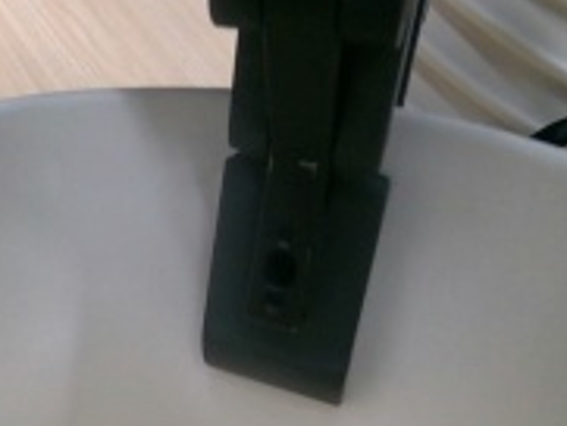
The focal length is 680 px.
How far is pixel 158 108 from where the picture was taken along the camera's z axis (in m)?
0.10

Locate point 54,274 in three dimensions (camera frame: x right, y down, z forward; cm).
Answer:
(-3.4, 0.9, 9.6)

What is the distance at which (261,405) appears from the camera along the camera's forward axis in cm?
10.3

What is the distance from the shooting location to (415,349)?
101mm

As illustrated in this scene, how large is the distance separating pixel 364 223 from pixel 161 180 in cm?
3.3

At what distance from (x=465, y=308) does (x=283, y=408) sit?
0.097 ft

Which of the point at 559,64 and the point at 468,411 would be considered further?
the point at 559,64

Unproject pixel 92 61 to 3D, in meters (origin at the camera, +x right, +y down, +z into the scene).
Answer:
(-0.096, -0.076, 0.332)

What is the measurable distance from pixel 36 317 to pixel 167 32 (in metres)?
0.33

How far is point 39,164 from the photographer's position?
94mm

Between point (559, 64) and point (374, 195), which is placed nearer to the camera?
point (374, 195)

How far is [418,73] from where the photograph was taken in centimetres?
19.4

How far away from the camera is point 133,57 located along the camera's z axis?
35.8 cm

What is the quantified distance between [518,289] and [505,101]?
101mm

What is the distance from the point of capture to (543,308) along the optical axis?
0.303ft

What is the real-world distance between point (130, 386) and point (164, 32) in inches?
12.99

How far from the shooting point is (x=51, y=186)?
95mm

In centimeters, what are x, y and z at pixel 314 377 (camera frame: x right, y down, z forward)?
(0.4, 2.2, 9.4)

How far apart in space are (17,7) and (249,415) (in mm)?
295

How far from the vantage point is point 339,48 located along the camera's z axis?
8.3 cm
